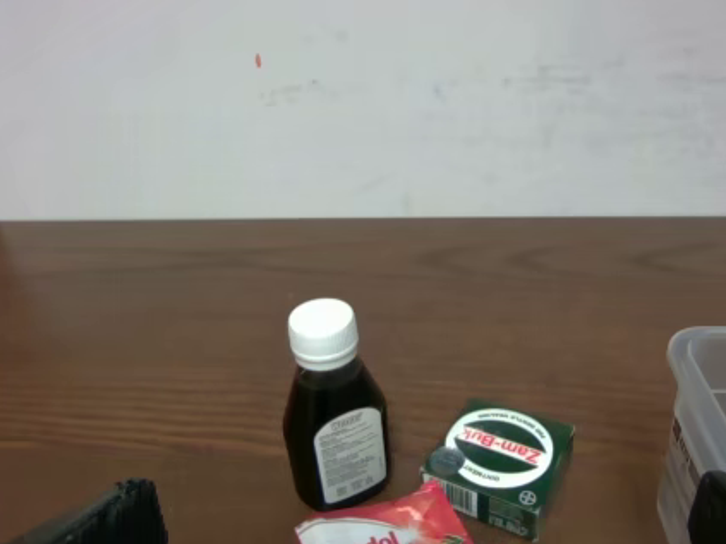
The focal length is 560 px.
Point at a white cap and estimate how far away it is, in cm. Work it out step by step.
Location: (323, 330)
Edge pixels: (323, 299), (323, 369)
Apparent size = 369 − 299 = 70 px
Physical size ≈ 3.3 cm
Depth = focal length × physical size ÷ apparent size = 560 × 3.3 ÷ 70 = 26.4 cm
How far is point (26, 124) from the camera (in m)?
0.595
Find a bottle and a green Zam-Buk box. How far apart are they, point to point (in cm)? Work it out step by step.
Bottle: pixel (333, 419), depth ≈ 25.8 cm
Green Zam-Buk box: pixel (498, 462), depth ≈ 28.2 cm
Offset across the image ≈ 8.4 cm
Depth offset = 28.2 − 25.8 = 2.4 cm
Straight-line distance = √(offset across the image² + depth offset²) = √(8.4² + 2.4²) = 8.7 cm
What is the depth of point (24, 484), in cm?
31.3
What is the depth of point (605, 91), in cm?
53.2
